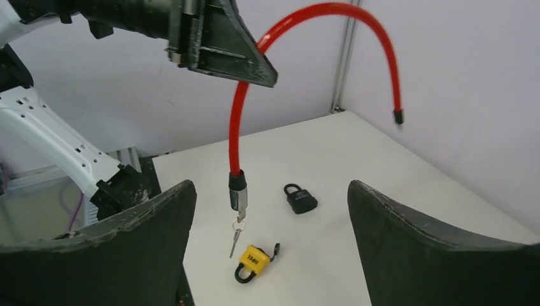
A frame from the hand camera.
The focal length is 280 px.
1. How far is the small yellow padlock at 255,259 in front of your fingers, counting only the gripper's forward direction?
About 8.4cm.
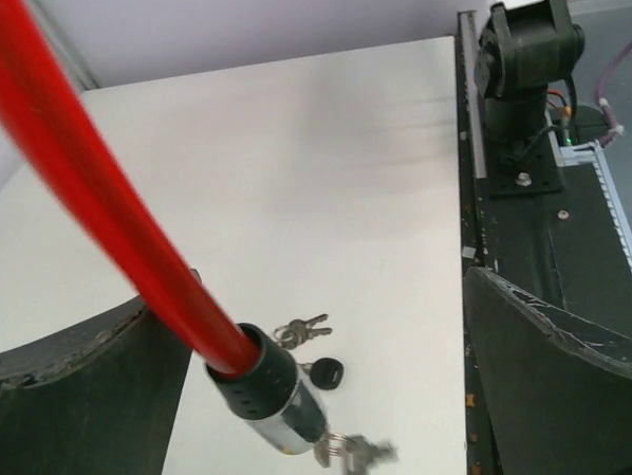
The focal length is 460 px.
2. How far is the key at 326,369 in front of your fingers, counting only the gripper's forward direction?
About 6.7cm.
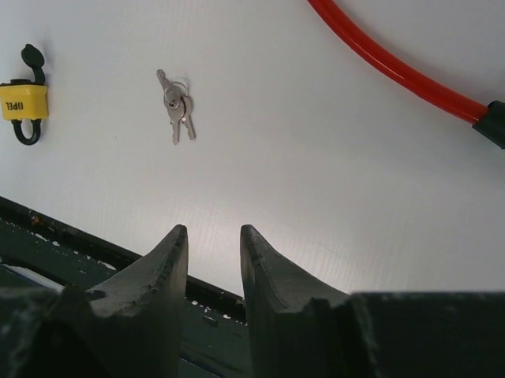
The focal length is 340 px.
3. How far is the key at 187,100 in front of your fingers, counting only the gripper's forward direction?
About 16.7cm.
